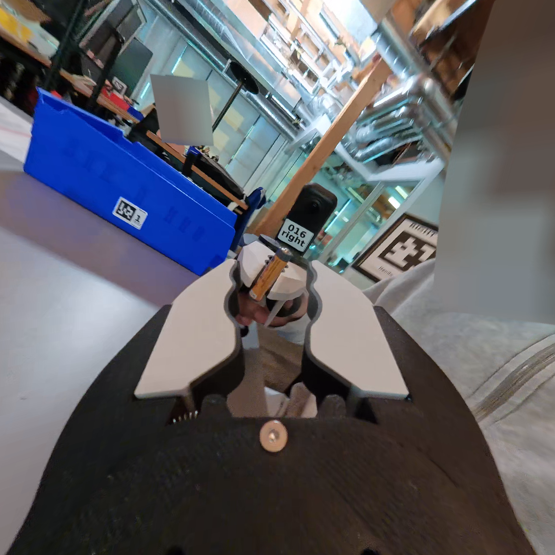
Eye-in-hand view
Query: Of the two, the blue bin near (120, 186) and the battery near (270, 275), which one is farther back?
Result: The blue bin.
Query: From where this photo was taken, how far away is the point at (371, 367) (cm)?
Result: 6.8 centimetres.
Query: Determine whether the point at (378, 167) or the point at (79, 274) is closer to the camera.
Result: The point at (79, 274).
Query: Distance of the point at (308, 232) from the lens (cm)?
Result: 28.8 centimetres.
